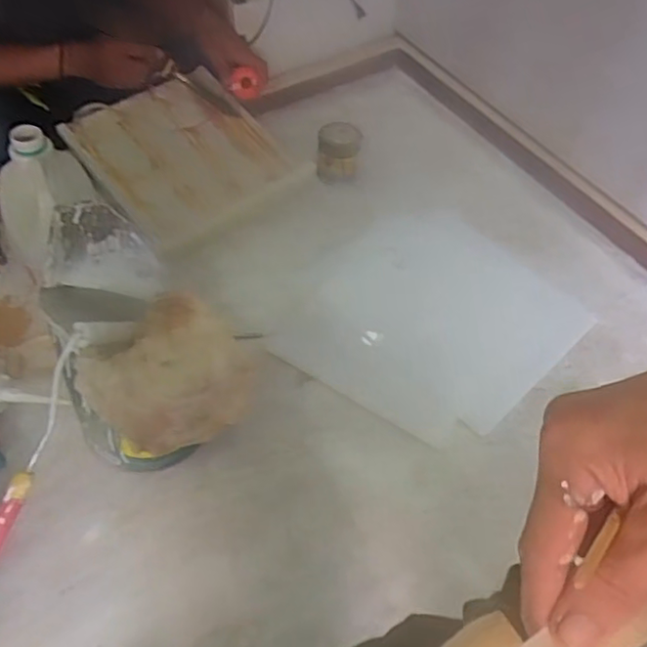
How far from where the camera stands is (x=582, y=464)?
22.4cm

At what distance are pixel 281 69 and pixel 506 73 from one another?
382 millimetres

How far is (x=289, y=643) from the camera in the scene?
67.7 cm

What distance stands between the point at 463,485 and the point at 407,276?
1.104ft

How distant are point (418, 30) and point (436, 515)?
89.7 cm

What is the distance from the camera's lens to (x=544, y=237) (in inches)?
40.92

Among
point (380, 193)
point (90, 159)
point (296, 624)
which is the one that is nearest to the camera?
point (296, 624)

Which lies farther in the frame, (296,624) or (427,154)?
(427,154)

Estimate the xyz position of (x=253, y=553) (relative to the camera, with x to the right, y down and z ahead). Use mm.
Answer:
(-80, 263, 719)

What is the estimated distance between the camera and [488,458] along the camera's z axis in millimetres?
799

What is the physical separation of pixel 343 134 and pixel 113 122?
0.367 meters

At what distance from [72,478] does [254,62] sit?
0.709 m

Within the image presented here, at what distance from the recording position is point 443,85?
3.812 feet

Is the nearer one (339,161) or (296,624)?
(296,624)

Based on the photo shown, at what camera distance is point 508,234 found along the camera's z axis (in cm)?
104.5

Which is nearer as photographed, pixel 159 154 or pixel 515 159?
pixel 159 154

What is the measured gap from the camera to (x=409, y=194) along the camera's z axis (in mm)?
1077

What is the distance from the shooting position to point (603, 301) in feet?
3.167

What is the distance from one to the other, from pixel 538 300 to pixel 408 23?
0.601m

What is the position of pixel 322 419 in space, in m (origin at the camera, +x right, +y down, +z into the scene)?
(-0.002, 0.126, 0.826)

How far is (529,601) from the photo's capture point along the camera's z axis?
0.234 metres

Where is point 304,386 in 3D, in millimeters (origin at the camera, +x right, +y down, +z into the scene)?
(-26, 85, 848)

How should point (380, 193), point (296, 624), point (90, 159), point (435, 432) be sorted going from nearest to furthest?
point (296, 624) < point (435, 432) < point (90, 159) < point (380, 193)
